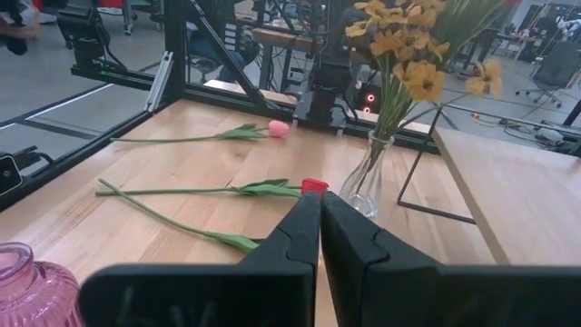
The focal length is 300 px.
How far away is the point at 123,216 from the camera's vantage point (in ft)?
1.231

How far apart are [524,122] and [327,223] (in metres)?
4.376

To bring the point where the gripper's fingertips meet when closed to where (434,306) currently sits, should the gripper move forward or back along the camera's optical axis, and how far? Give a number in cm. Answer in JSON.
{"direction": "back", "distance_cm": 7.1}

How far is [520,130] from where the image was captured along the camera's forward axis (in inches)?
135.59

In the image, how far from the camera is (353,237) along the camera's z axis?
7.2 cm

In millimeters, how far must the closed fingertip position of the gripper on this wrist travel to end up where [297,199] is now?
354

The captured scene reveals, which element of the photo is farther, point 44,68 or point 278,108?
point 44,68

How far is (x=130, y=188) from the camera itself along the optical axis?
42.3 cm

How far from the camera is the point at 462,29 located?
0.862 ft

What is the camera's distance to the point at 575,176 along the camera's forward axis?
13.66 inches

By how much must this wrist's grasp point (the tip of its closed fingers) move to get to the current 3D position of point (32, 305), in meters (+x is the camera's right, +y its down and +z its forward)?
(-0.159, 0.065, 0.060)

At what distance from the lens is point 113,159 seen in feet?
1.554

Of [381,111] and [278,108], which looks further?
[278,108]

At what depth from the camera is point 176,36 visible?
0.659m

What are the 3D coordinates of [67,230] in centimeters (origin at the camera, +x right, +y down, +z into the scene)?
(-26.0, 8.1, 34.2)

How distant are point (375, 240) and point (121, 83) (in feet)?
2.775

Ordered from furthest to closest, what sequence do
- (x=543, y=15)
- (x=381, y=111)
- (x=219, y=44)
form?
(x=543, y=15)
(x=219, y=44)
(x=381, y=111)

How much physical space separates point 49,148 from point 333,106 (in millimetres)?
1925

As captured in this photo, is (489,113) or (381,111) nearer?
(381,111)

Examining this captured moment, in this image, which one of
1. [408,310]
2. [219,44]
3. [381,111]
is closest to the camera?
[408,310]

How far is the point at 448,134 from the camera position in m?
0.397

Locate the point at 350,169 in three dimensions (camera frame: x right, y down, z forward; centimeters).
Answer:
(11.9, 1.5, 56.8)

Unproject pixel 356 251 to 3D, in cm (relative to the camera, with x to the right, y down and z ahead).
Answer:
(1.5, 2.0, 6.6)

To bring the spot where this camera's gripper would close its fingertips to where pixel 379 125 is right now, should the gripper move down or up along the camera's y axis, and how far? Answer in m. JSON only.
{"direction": "up", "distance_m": 0.065}

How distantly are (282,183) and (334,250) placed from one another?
1.315 ft

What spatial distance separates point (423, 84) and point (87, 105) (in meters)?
2.734

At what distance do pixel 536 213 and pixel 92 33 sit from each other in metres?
0.903
